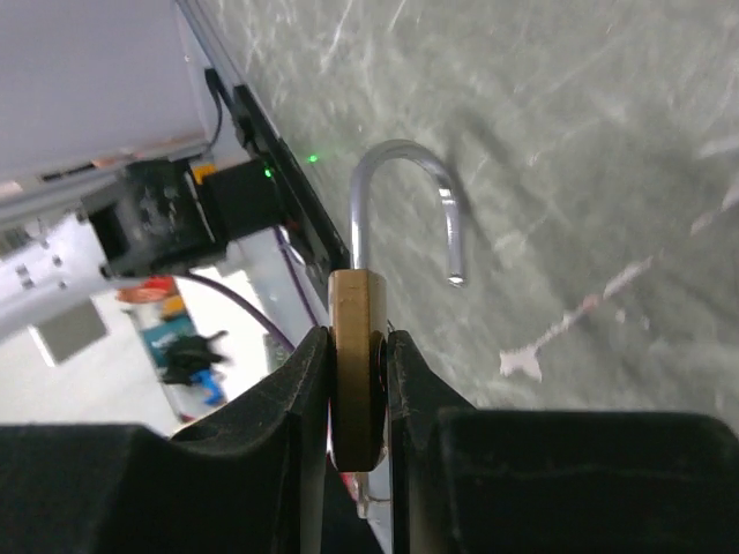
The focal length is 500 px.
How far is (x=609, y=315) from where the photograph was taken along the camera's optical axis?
0.164 m

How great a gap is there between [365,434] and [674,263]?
0.096 metres

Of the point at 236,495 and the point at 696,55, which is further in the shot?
the point at 696,55

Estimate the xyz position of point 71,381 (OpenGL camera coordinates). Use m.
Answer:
(-1.690, -0.591, -2.870)

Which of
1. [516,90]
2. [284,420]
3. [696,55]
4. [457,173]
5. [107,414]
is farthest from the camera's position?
[107,414]

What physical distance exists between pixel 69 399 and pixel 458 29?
3.255m

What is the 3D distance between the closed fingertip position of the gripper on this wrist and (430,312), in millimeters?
145

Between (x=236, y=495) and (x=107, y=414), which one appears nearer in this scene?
(x=236, y=495)

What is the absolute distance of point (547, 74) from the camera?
0.149 metres

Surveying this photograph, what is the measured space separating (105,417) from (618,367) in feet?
10.429

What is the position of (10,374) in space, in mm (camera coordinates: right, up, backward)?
(-1999, -544, -2830)

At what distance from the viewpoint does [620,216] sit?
144 millimetres

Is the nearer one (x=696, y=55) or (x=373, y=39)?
(x=696, y=55)

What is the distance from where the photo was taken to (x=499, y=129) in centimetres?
17.7

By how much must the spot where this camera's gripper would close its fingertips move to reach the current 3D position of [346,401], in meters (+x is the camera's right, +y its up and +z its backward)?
(-0.004, -0.013, 0.026)

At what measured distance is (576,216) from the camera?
6.30 inches

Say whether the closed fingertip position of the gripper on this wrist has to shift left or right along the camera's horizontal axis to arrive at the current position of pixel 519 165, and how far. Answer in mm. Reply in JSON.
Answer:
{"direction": "right", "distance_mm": 54}

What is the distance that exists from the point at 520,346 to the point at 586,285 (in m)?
0.059

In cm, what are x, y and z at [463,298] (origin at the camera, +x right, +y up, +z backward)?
(4.7, -1.1, -24.8)

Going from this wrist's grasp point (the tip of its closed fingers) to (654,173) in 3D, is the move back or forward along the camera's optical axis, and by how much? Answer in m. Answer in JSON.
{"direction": "back", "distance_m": 0.020}

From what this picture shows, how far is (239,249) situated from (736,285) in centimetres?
82.7

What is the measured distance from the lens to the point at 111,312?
3.025m

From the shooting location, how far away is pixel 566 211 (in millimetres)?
163

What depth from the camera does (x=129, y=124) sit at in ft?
2.230

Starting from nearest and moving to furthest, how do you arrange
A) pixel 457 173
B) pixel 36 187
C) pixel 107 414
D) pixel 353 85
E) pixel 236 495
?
pixel 236 495 < pixel 457 173 < pixel 353 85 < pixel 36 187 < pixel 107 414

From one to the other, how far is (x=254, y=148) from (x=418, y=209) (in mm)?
253

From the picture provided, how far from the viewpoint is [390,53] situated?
0.727 ft
